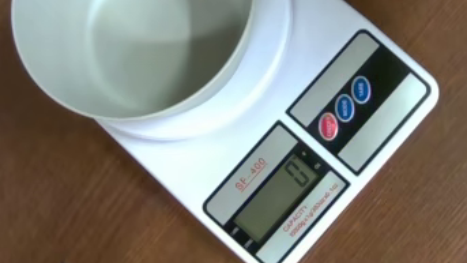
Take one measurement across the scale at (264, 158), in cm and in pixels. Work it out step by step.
Actual size ≈ 15.1 cm
Edges: (173, 195), (341, 0)
Size in the image = sqrt((341 - 173)^2 + (195 - 0)^2) = 257 px
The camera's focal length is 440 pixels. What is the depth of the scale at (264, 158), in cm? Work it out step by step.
Distance = focal length * actual size / size in the image = 440 * 15.1 / 257 = 25.9 cm
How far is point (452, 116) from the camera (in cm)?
27.0
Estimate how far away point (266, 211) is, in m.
0.253
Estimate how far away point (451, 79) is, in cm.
27.3
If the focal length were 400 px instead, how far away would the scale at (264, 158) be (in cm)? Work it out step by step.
Distance = focal length * actual size / size in the image = 400 * 15.1 / 257 = 23.5 cm
